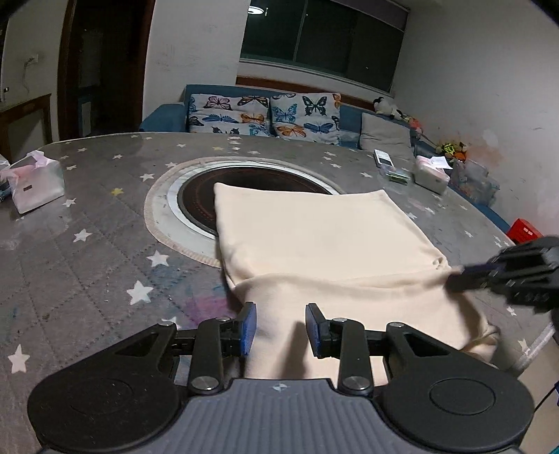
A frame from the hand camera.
The cream garment near [314, 238]: less than 200 mm from camera? Write 1 for yes and 0 for no.
Answer: 0
Give the depth of the white box near [432, 175] relative to the camera.
Answer: 554 mm
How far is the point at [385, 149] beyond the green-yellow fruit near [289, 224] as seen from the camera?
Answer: This photo doesn't show any green-yellow fruit.
Locate the grey star-patterned tablecloth and estimate the distance from the camera (mm).
Answer: [87, 251], 211 mm
